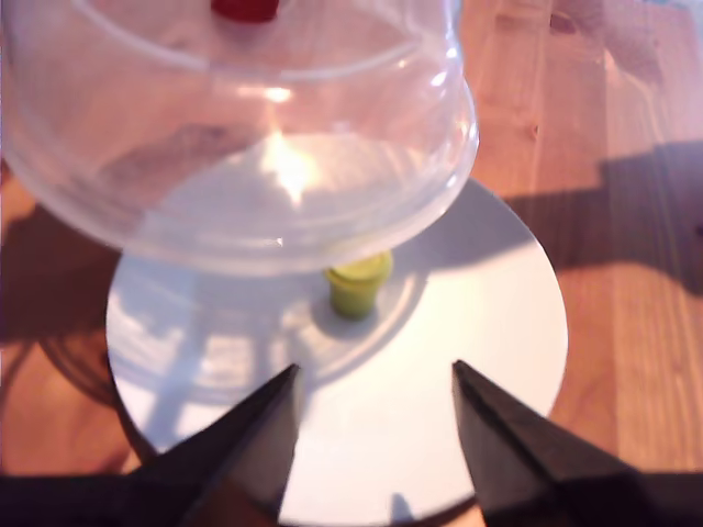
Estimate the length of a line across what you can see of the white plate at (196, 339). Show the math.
Actual size: about 18.2 cm
Opposite edges: (132, 417), (565, 323)
Size in the image = sqrt((565 - 132)^2 + (417 - 323)^2) = 443 px
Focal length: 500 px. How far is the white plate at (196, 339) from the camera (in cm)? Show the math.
Distance = focal length * actual size / size in the image = 500 * 18.2 / 443 = 20.5 cm
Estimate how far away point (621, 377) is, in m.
0.23
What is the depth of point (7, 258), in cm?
24.3
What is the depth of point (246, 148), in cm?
14.7
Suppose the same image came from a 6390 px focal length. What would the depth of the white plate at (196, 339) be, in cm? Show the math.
Distance = focal length * actual size / size in the image = 6390 * 18.2 / 443 = 262.5 cm
